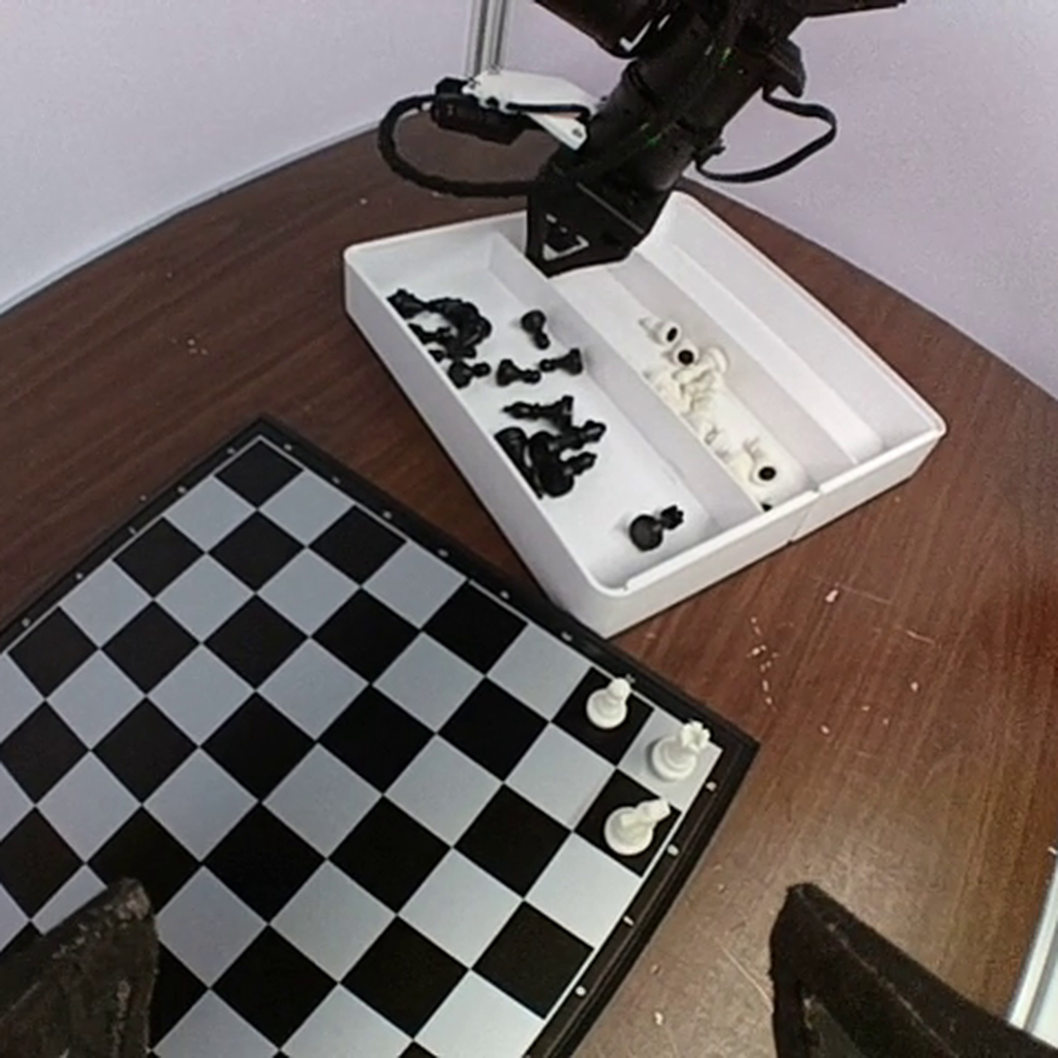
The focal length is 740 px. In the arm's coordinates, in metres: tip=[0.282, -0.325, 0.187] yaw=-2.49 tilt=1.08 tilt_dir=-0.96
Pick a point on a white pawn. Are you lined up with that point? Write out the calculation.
White pawn: pixel (675, 750)
Spot straight below the gripper: (429, 992)
Error right in the picture ≈ 0.090 m
Error up in the picture ≈ 0.087 m
Picture right, in the arm's axes = (cos(yaw), sin(yaw)) = (cos(-2.49), sin(-2.49)) = (-0.795, -0.606)
Picture up, in the arm's axes = (-sin(yaw), cos(yaw)) = (0.606, -0.795)
Move = error right × picture right + error up × picture up = 0.090 × (-0.795, -0.606) + 0.087 × (0.606, -0.795) = (-0.019, -0.124) m
New position = tip + move = (0.282, -0.325) + (-0.019, -0.124) = (0.263, -0.449) m
Length of the move = √((-0.019)² + (-0.124)²) = 0.125 m
Lined up (within 0.02 m)? 0.125 ≥ 0.02, so no
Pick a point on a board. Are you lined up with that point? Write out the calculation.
Board: pixel (278, 710)
Spot straight below the gripper: (429, 992)
Error right in the picture ≈ -0.060 m
Error up in the picture ≈ 0.102 m
Picture right, in the arm's axes = (cos(yaw), sin(yaw)) = (cos(-2.49), sin(-2.49)) = (-0.795, -0.606)
Picture up, in the arm's axes = (-sin(yaw), cos(yaw)) = (0.606, -0.795)
Move = error right × picture right + error up × picture up = -0.060 × (-0.795, -0.606) + 0.102 × (0.606, -0.795) = (0.110, -0.045) m
New position = tip + move = (0.282, -0.325) + (0.110, -0.045) = (0.392, -0.370) m
Length of the move = √(0.110² + (-0.045)²) = 0.119 m
Lined up (within 0.02 m)? 0.119 ≥ 0.02, so no
